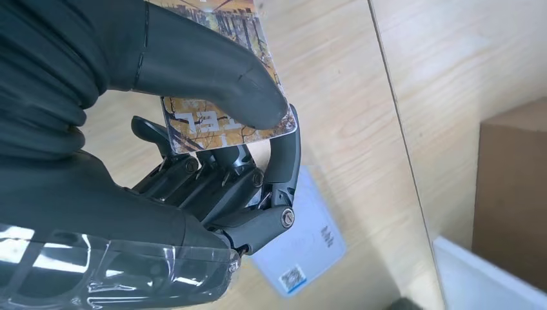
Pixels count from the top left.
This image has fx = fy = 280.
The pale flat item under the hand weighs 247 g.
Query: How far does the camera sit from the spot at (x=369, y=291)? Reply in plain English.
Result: 13.4 inches.
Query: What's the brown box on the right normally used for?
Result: A box like that is normally used for storing or shipping things.
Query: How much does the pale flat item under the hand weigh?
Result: It weighs 247 g.
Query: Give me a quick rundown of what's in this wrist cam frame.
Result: A black robotic hand is holding a thin, card-like piece with an orange and yellow pattern over a light wood-grain surface. Below the hand is a pale flat item with a square printed code on it. A brown box and a white object are at the right side.
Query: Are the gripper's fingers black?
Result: Yes, the fingers are black.
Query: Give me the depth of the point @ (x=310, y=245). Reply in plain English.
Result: Depth: 10.2 inches.
